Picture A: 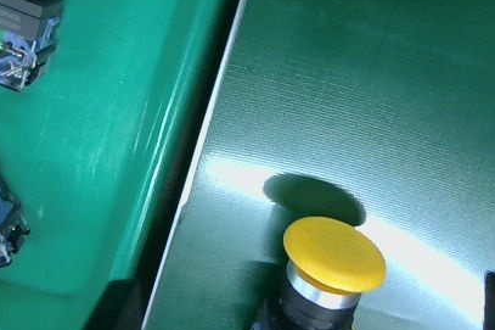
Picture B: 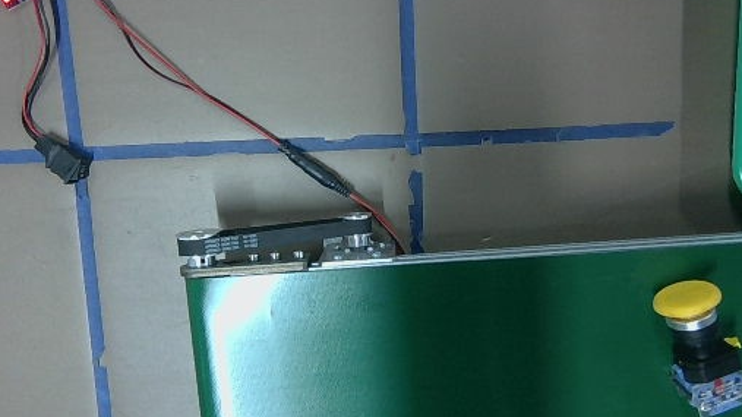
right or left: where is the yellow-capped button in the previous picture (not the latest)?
right

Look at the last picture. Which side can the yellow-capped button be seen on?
right

